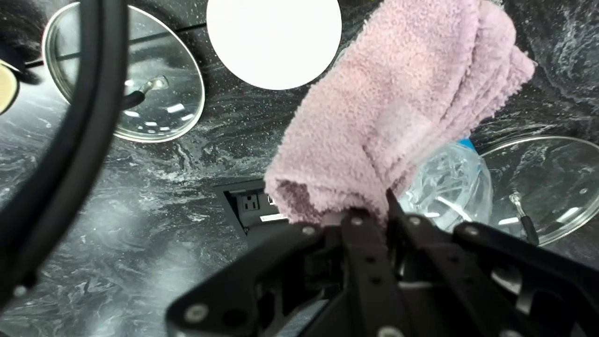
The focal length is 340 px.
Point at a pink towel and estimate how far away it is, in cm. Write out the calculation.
Location: (431, 69)
Edge pixels: (341, 58), (431, 152)
Span in pixels = √((431 − 341)² + (152 − 58)²) = 130 px
Actual span ≈ 6.3 cm
Distance = focal length × actual span ÷ span in pixels = 340 × 6.3 ÷ 130 = 16.5 cm
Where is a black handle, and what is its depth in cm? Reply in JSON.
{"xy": [134, 98], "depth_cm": 33.9}
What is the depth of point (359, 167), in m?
0.14
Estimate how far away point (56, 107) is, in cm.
41.9
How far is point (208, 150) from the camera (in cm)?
46.1
